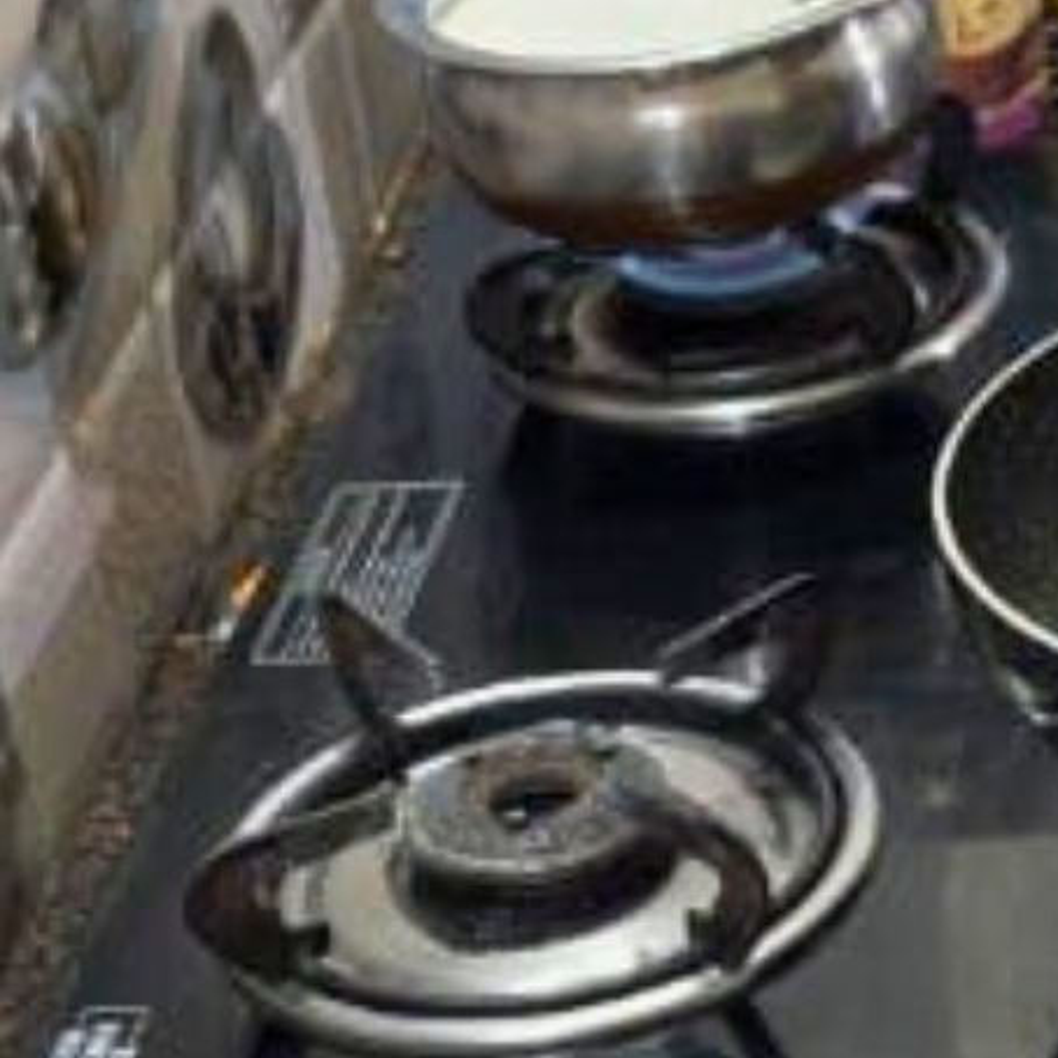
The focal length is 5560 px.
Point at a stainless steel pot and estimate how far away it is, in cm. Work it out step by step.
Position in the image: (690, 89)
Edge pixels: (429, 89), (937, 29)
Span in the image = sqrt((937 - 429)**2 + (89 - 29)**2) = 512 px
Physical span ~ 15.0 cm
Distance = focal length * physical span / span in the image = 5560 * 15.0 / 512 = 162.9 cm
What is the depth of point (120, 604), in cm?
163.6
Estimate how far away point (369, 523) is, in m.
1.638
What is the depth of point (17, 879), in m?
1.540
